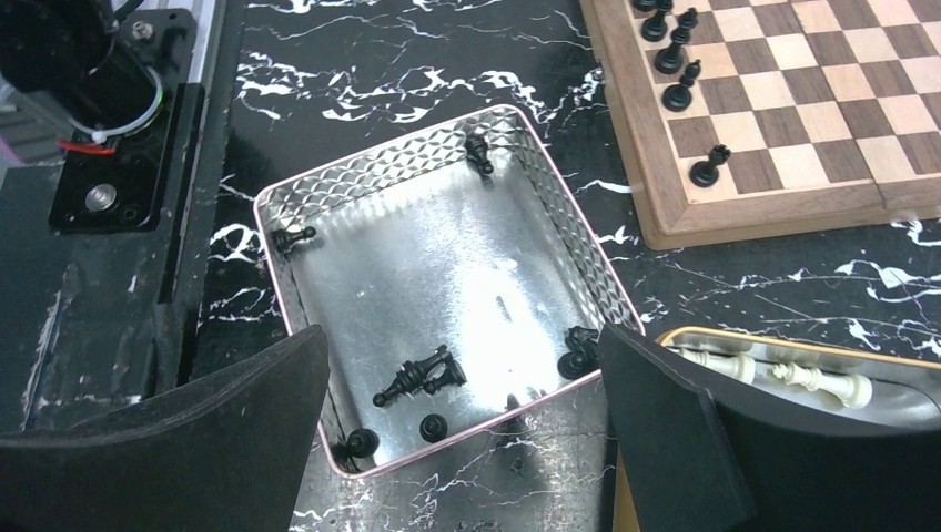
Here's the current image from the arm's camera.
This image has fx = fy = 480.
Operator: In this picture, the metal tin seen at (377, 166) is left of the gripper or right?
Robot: left
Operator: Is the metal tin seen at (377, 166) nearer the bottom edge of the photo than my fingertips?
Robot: no
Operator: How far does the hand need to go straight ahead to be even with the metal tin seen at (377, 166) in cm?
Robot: 16.7
